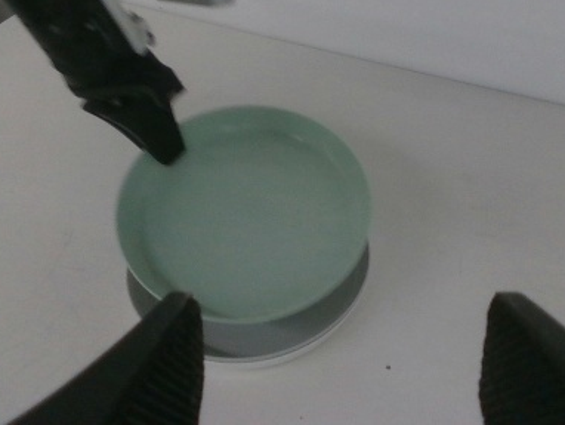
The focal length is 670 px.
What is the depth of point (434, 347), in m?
0.473
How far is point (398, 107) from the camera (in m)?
0.660
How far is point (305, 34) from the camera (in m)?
0.766
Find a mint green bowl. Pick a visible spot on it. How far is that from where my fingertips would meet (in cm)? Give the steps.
Where the fingertips would meet: at (346, 335), depth ≈ 11.9 cm
Mint green bowl: at (244, 218), depth ≈ 52.5 cm
Ahead = object depth - fingertip depth = 52.5 - 11.9 = 40.6 cm
Right of the fingertips ≈ -5.7 cm
Down from the fingertips ≈ 1.7 cm
Distance = √(ahead² + right² + down²) = √(40.6² + (-5.7)² + 1.7²) = 41.0 cm
